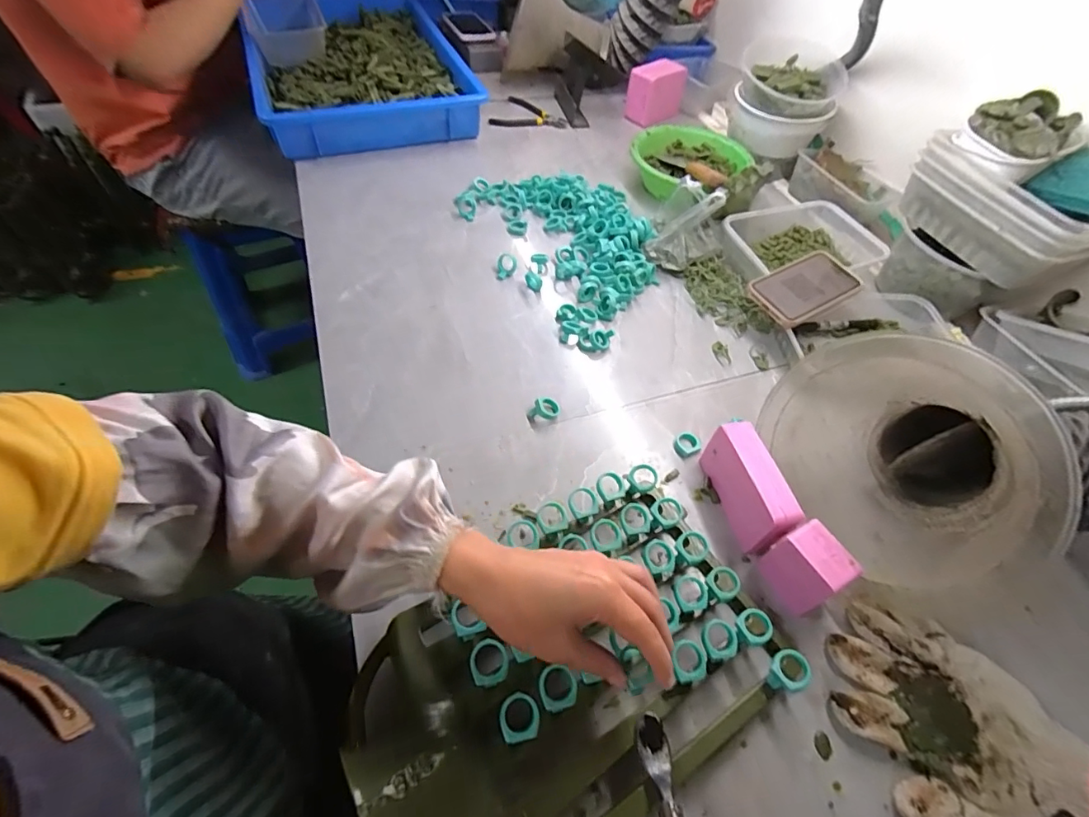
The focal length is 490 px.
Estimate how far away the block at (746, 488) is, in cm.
47.2
